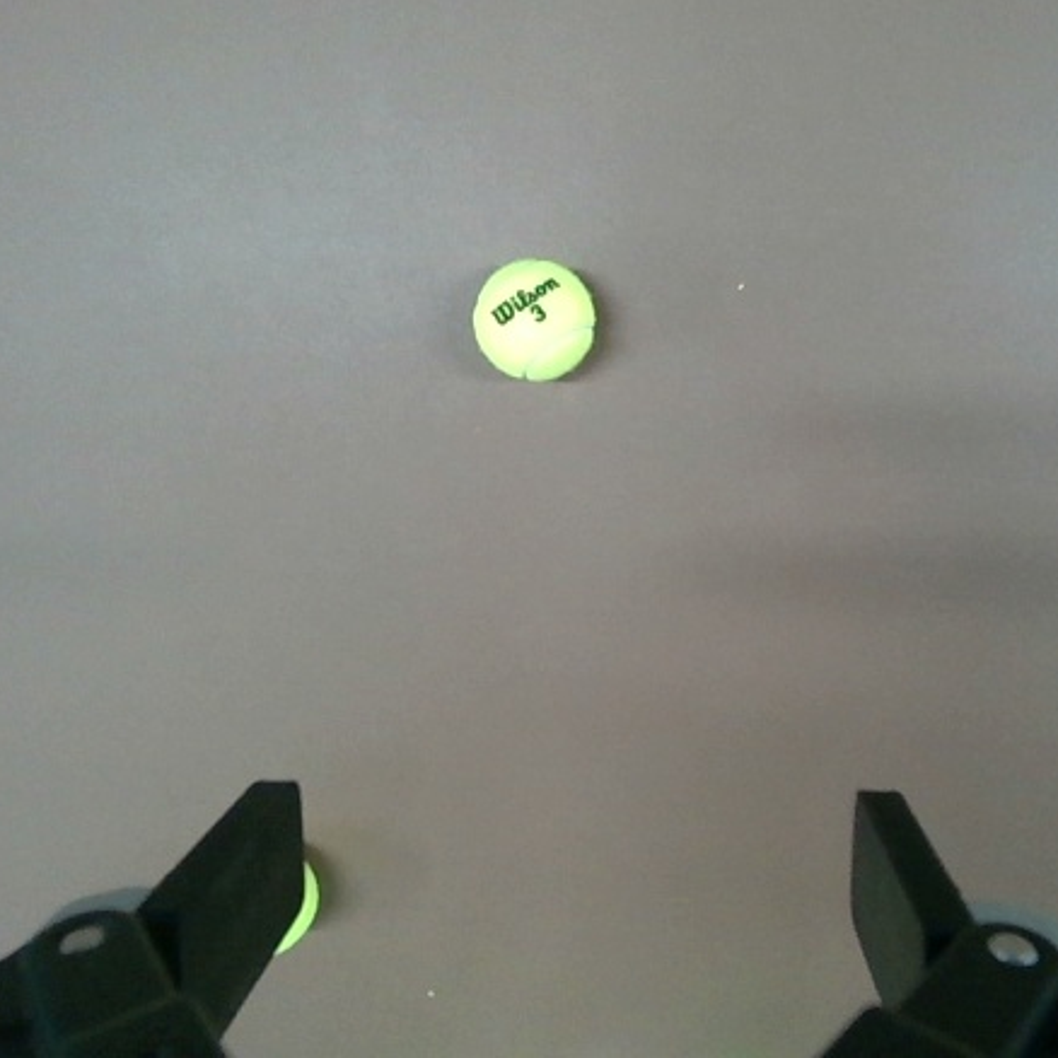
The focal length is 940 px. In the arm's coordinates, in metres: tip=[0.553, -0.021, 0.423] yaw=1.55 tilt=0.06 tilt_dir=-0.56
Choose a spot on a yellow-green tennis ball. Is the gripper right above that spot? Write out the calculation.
Yellow-green tennis ball: at (537, 320)
Where the gripper would land: (644, 491)
Gap right in the image ≈ -0.055 m
Gap up in the image ≈ 0.104 m
Image right, in the arm's axes = (cos(yaw), sin(yaw)) = (cos(1.55), sin(1.55)) = (0.021, 1.000)
Image up, in the arm's axes = (-sin(yaw), cos(yaw)) = (-1.000, 0.021)
Move = gap right × image right + gap up × image up = -0.055 × (0.021, 1.000) + 0.104 × (-1.000, 0.021) = (-0.105, -0.053) m
Target = tip + move = (0.553, -0.021) + (-0.105, -0.053) = (0.448, -0.074) m
Distance to move = √((-0.105)² + (-0.053)²) = 0.118 m
Lined up (within 0.02 m)? 0.118 ≥ 0.02, so no
